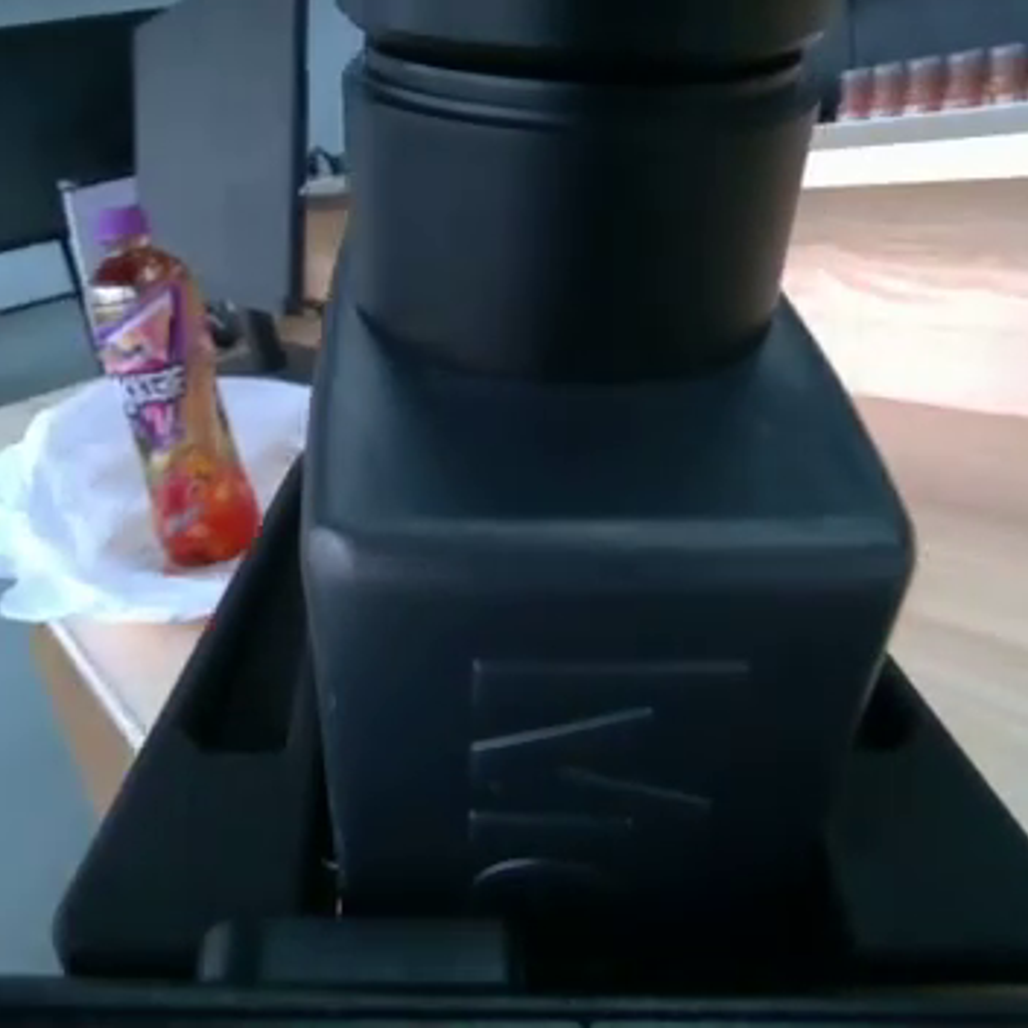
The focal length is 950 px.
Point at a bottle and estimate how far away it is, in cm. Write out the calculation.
Pixel: (153, 343)
Edges: (124, 396), (214, 372)
Apparent size = sqrt((214 - 124)^2 + (396 - 372)^2) = 93 px
Actual size: about 5.6 cm
Depth = focal length * actual size / apparent size = 950 * 5.6 / 93 = 57.2 cm
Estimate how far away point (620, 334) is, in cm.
6.6
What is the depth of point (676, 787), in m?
0.067
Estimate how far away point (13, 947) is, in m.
1.741
